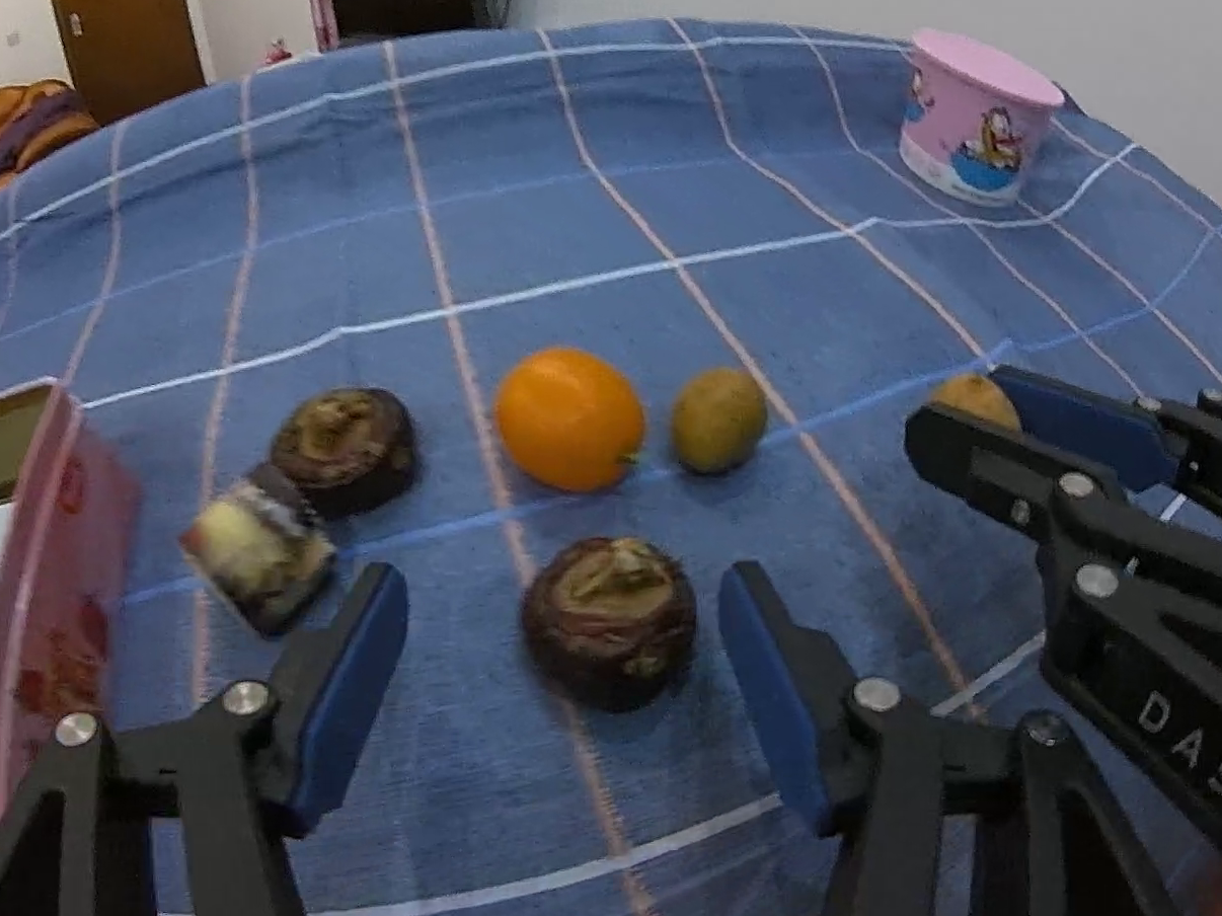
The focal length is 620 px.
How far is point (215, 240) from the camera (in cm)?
27.1
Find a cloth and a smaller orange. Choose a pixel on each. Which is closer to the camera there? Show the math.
Cloth: at (414, 215), depth ≈ 27.5 cm
Smaller orange: at (571, 425), depth ≈ 15.0 cm
Depths: 15.0 < 27.5
Closer: smaller orange
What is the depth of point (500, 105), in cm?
30.6
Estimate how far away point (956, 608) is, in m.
0.131
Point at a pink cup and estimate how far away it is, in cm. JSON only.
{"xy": [977, 109], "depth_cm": 25.2}
